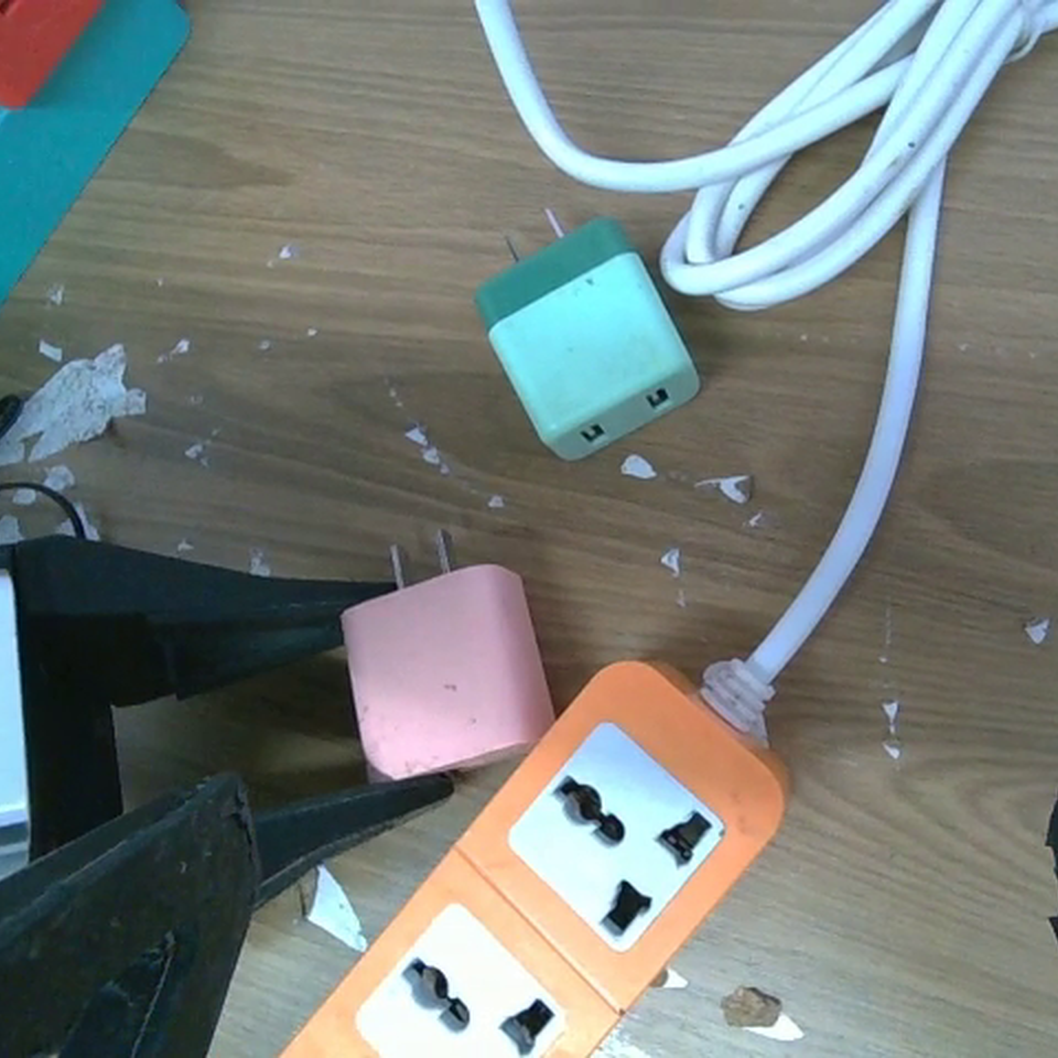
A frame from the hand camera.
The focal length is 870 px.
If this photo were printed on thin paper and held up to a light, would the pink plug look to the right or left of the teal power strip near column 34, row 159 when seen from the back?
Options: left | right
left
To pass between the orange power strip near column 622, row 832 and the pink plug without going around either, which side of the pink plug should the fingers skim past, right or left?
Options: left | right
right
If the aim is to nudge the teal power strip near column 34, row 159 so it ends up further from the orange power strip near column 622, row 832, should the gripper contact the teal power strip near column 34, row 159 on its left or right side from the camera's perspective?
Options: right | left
right
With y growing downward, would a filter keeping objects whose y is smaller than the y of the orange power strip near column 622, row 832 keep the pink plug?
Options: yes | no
yes
